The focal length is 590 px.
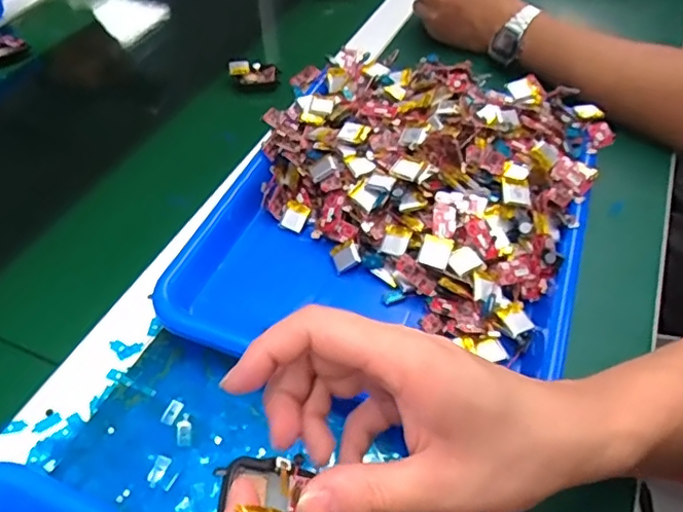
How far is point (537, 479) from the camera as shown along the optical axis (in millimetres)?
225

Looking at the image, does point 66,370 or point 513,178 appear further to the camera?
point 513,178

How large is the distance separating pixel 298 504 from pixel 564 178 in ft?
1.044

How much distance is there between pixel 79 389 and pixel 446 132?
0.306m

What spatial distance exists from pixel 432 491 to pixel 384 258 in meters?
0.207

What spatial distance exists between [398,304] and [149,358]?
16.6 cm

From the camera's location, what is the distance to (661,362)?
29.5 cm

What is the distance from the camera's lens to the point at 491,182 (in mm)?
428

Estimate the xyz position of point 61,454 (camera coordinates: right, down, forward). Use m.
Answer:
(-0.159, 0.113, 0.327)

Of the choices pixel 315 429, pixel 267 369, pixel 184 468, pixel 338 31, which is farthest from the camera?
pixel 338 31

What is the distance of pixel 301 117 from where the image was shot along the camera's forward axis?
48.3 centimetres

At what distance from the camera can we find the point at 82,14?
1.244m

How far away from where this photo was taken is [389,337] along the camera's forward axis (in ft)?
0.760

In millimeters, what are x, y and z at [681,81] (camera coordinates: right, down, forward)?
(275, -141, 488)

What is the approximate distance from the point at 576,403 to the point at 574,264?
162mm

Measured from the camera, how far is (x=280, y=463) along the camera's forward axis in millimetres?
227

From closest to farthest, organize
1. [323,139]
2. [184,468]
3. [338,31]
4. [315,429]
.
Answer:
[315,429]
[184,468]
[323,139]
[338,31]

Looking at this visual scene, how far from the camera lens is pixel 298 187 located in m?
0.452

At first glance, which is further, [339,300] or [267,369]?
[339,300]

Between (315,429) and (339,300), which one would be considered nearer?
(315,429)

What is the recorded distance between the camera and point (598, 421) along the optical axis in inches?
9.73

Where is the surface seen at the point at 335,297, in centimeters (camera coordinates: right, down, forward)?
(-0.4, 2.8, 40.2)

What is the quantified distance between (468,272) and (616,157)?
24.7 cm
